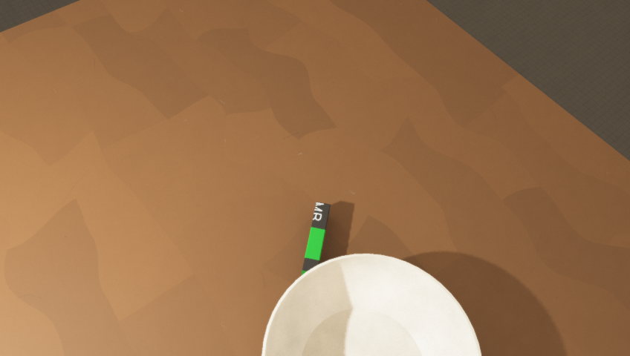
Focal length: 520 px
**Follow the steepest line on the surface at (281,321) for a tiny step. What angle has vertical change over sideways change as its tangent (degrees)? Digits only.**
68

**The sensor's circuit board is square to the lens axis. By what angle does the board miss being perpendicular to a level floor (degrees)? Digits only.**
58

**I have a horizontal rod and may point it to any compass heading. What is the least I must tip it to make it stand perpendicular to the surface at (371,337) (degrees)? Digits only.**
90

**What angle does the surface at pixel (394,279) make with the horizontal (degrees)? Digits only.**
63

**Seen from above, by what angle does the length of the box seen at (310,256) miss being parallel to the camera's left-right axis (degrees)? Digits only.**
79

